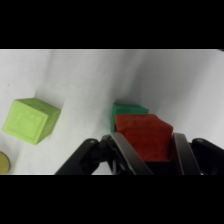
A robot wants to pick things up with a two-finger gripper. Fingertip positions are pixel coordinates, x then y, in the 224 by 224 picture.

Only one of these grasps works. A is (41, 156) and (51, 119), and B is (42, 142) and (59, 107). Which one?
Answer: B

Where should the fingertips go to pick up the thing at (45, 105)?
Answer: [[32, 93], [46, 141]]

